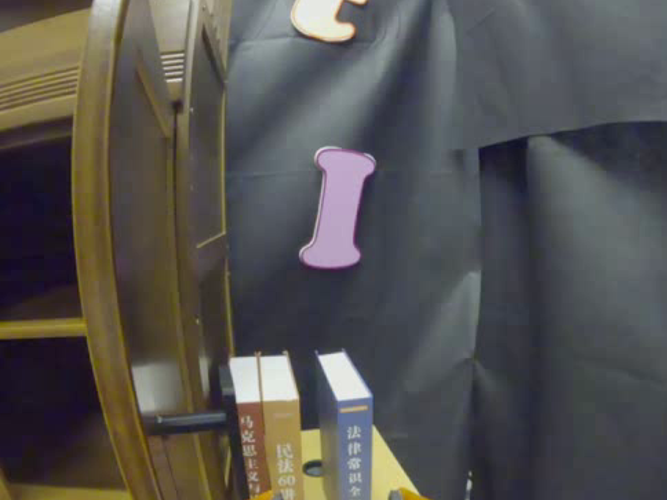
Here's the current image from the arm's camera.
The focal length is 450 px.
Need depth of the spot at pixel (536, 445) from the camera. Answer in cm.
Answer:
73.7 cm
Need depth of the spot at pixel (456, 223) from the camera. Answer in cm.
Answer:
111.1 cm
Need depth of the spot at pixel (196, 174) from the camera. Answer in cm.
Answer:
44.6 cm
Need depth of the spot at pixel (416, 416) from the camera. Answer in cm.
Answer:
112.3 cm
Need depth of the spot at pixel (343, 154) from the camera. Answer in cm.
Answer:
106.2 cm
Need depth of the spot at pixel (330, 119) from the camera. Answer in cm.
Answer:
105.3 cm
